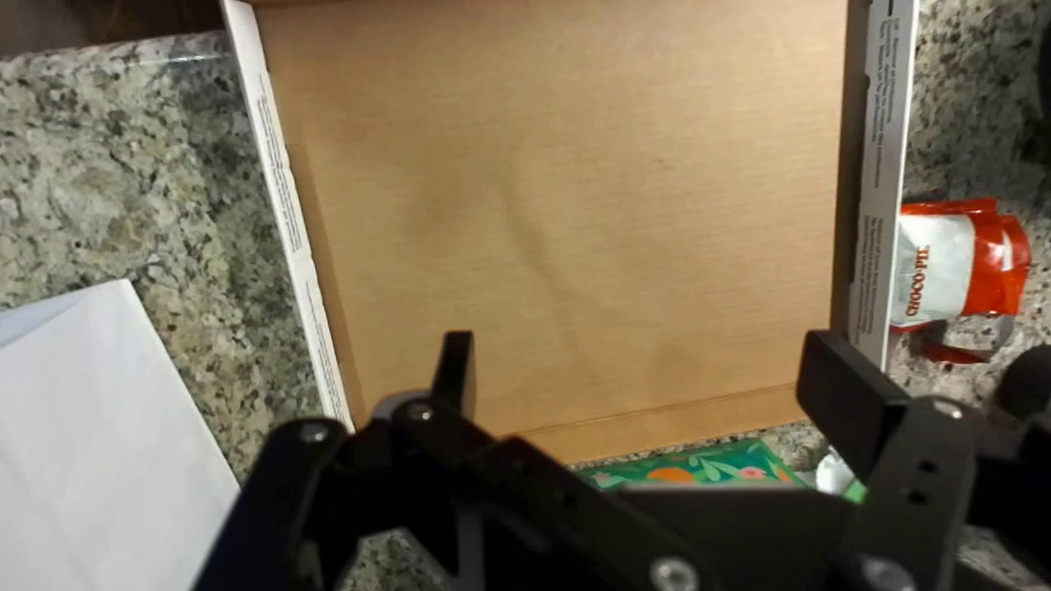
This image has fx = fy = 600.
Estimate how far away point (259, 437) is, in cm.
44.1
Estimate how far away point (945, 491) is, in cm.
8.6
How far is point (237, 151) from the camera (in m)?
0.379
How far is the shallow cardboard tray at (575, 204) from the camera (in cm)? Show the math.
Actual span ≈ 41.1 cm
Edges: (281, 230), (892, 230)
Span in pixels = 892 − 281 = 611 px
Distance from the camera = focal length × actual span ÷ span in pixels = 600 × 41.1 ÷ 611 = 40.4 cm
